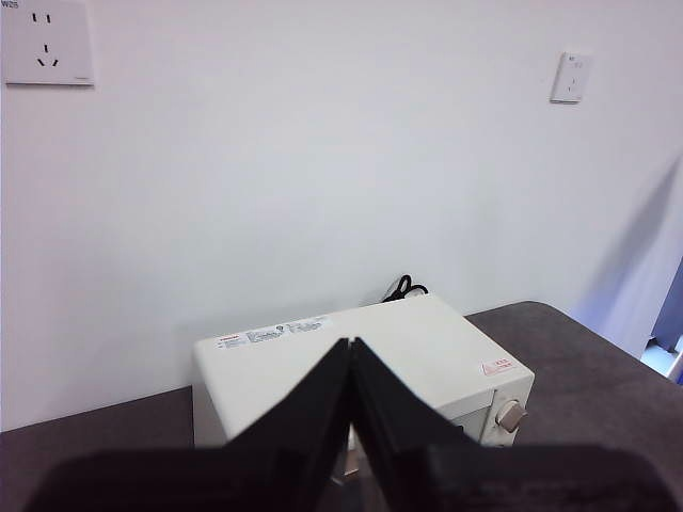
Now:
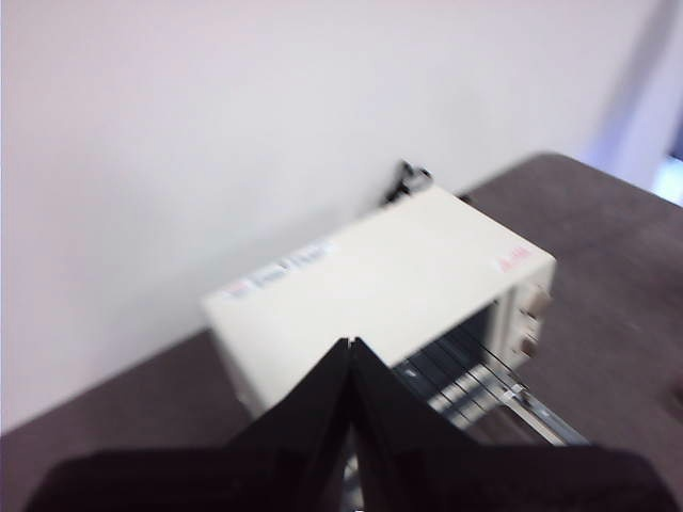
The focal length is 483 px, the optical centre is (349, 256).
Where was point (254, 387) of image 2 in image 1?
[226, 428]
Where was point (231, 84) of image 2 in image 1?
[272, 166]
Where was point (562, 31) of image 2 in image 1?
[562, 196]
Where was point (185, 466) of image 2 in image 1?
on the gripper
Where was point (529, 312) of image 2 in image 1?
[504, 424]
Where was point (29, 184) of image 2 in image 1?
[72, 203]
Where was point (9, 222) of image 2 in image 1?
[40, 232]
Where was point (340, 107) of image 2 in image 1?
[360, 209]
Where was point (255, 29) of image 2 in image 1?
[305, 127]
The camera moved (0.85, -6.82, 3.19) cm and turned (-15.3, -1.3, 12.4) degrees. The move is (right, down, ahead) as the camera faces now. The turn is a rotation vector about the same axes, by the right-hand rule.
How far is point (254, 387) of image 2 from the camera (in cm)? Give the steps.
Same point in image 1: (226, 428)
Lens distortion: small
Without the rotation = (226, 428) rotated by (15.3, 1.3, -12.4) degrees = (268, 312)
Disparity in y = 312 - 387 = -75 px
Pixels from centre = 312 - 256 = 56 px
Depth = (focal length * move down - pixels from centre * move ahead) / disparity = (483 * (-6.82) - 56 * 3.19) / (-75) = (-3294.06 - 178.64) / (-75) = -3472.7 / (-75) = 46.3 cm
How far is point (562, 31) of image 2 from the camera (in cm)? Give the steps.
Same point in image 1: (562, 196)
Lens distortion: small
Without the rotation = (562, 196) rotated by (15.3, 1.3, -12.4) degrees = (560, 5)
Disparity in y = 5 - 31 = -26 px
Pixels from centre = 5 - 256 = -251 px
Depth = (focal length * move down - pixels from centre * move ahead) / disparity = (483 * (-6.82) - (-251) * 3.19) / (-26) = (-3294.06 - (-800.69)) / (-26) = -2493.37 / (-26) = 95.9 cm
